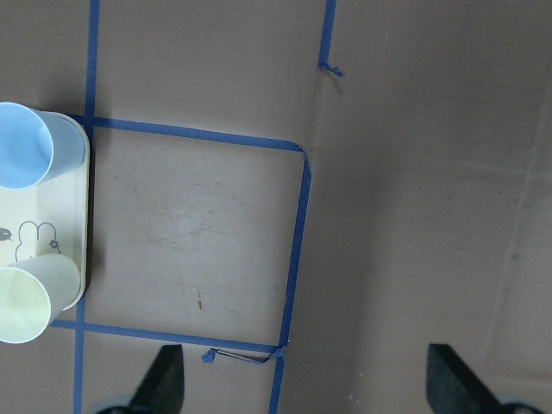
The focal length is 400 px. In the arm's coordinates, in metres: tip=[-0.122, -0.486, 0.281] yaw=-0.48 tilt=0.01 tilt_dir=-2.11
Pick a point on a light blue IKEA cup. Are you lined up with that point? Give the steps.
Light blue IKEA cup: at (40, 142)
Spot straight below the gripper: (291, 226)
Offset right in the picture ≈ -0.269 m
Offset up in the picture ≈ 0.100 m
Picture right, in the arm's axes = (cos(yaw), sin(yaw)) = (cos(-0.48), sin(-0.48)) = (0.887, -0.462)
Picture up, in the arm's axes = (-sin(yaw), cos(yaw)) = (0.462, 0.887)
Move = offset right × picture right + offset up × picture up = -0.269 × (0.887, -0.462) + 0.100 × (0.462, 0.887) = (-0.192, 0.213) m
Goal = tip + move = (-0.122, -0.486) + (-0.192, 0.213) = (-0.314, -0.273) m
Length of the move = √((-0.192)² + 0.213²) = 0.287 m
Lined up (within 0.02 m)? 0.287 ≥ 0.02, so no
